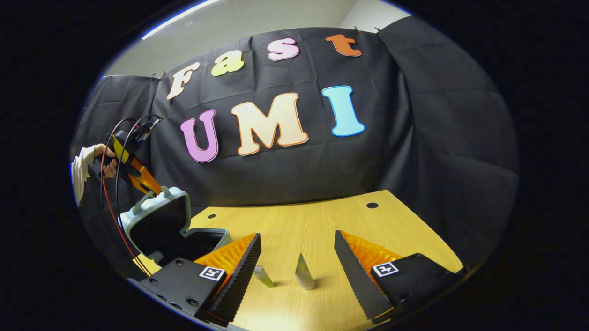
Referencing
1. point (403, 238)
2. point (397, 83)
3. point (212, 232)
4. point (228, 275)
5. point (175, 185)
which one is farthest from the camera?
point (175, 185)

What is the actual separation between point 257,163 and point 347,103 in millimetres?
559

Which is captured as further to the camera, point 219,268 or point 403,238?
point 403,238

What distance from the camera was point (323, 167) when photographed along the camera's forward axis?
701 mm

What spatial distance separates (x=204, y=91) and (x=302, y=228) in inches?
39.28

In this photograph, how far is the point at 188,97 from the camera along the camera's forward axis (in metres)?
0.70

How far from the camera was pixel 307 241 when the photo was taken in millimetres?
443

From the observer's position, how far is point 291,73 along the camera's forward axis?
0.65m

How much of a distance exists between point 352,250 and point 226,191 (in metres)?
0.80

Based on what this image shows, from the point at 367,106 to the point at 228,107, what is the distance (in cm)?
71.3

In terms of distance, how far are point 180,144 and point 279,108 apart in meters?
0.66

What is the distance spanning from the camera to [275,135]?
0.70 metres

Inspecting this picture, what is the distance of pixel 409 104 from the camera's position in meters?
0.61

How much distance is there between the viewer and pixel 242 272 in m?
0.08

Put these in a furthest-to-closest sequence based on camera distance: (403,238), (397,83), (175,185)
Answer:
(175,185)
(397,83)
(403,238)

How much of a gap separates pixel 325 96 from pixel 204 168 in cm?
78.3

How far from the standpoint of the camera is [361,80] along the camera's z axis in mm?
619

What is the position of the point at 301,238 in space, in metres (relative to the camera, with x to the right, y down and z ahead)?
(0.022, 0.286, 0.467)

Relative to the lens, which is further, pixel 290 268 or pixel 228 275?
pixel 290 268

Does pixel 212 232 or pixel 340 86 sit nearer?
pixel 212 232

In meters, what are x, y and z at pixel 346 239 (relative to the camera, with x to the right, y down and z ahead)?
(0.047, 0.076, 0.115)

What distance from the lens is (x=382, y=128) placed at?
64.6 cm

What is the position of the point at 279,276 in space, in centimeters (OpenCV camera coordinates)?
(-4.1, 33.8, 29.5)
